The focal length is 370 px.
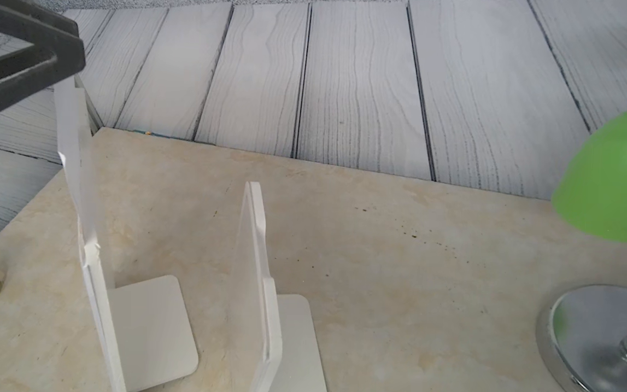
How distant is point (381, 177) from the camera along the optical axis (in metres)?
0.623

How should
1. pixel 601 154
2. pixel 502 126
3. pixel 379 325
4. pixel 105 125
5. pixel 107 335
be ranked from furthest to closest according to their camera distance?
pixel 105 125, pixel 502 126, pixel 379 325, pixel 601 154, pixel 107 335

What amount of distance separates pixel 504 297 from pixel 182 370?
0.390 m

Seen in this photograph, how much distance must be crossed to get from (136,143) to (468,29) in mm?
588

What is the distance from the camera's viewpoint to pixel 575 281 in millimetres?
505

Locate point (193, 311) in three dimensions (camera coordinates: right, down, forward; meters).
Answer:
(-0.164, 0.147, 0.474)

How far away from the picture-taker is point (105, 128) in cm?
74.7

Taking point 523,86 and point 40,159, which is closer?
point 523,86

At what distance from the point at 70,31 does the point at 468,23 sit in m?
0.453

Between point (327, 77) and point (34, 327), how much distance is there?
0.556 metres

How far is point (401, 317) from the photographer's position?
18.73 inches

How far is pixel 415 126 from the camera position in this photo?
584 mm

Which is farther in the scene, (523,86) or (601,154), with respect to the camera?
(523,86)

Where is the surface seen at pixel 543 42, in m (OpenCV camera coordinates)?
(0.245, -0.159, 0.481)

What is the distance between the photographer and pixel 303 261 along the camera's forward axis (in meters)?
0.526

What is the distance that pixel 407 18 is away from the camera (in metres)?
0.509

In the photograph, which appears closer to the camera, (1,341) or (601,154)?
(601,154)

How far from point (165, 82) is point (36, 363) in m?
0.491

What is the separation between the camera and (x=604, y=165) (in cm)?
37.7

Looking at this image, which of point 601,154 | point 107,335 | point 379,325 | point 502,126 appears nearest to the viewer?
point 107,335

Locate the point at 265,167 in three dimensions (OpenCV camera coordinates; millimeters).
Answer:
(-89, -46, 648)

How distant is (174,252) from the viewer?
21.03 inches

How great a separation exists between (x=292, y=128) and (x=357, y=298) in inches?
11.62
